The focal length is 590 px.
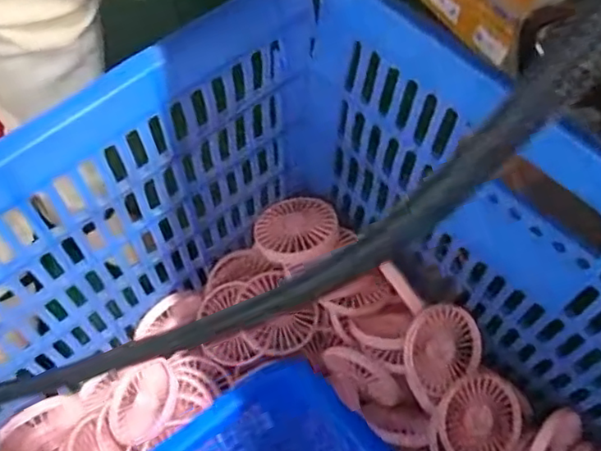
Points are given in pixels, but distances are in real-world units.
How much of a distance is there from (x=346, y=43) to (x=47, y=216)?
0.851 ft

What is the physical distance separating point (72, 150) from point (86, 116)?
2.4 centimetres

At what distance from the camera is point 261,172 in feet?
1.906

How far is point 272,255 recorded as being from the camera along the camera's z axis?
604 mm

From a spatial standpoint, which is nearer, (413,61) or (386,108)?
(413,61)

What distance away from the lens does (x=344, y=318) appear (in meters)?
0.615

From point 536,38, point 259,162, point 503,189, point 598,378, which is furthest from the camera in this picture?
point 536,38

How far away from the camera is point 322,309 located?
0.634 meters

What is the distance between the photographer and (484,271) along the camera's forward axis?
512mm

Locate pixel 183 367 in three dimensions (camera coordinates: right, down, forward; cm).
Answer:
(-12.4, 15.0, 61.5)

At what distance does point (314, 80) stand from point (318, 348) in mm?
277

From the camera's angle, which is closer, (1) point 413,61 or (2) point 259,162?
(1) point 413,61

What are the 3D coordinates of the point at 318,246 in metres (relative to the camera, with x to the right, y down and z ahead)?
(0.019, 0.021, 0.600)

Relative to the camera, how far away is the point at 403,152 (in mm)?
493

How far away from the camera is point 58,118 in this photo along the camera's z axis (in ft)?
1.229

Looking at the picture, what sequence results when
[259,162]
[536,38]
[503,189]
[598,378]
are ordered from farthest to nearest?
[536,38]
[259,162]
[598,378]
[503,189]

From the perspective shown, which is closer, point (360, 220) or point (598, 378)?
point (598, 378)

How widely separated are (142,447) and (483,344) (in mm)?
353

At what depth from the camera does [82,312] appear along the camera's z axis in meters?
0.525

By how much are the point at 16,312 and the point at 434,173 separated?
34.5 centimetres

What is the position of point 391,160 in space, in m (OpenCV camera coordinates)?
(0.078, -0.056, 0.510)

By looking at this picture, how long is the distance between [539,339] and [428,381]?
110 millimetres

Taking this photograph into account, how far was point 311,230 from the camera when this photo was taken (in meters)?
0.609
